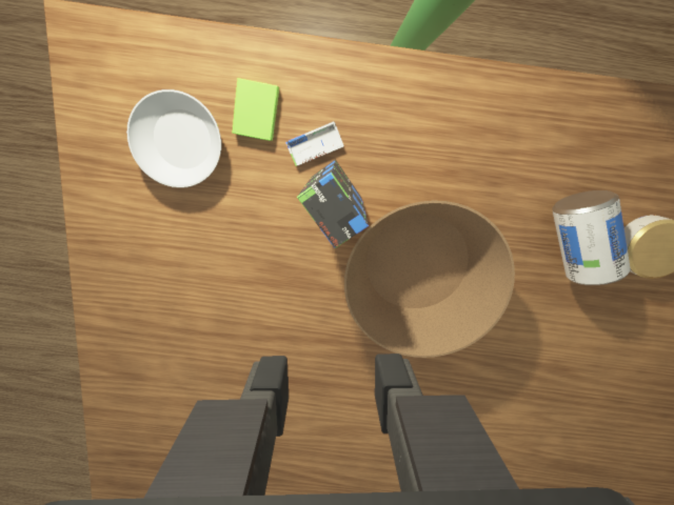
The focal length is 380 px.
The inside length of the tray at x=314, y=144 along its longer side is 6.6cm.
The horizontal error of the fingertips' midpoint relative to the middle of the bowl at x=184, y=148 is 22.8cm.
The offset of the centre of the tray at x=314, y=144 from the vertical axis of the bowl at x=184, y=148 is 17.8cm.
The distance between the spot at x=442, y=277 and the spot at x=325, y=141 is 26.0cm.
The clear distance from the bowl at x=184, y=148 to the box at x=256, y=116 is 1.7cm.
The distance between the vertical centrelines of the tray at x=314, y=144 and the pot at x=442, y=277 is 22.4cm.
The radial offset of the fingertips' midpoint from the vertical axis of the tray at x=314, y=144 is 8.2cm.
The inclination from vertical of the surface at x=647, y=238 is 89°.
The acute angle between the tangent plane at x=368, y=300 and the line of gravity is 21°.
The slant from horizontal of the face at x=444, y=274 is 0°.
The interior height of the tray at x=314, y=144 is 0.8cm.
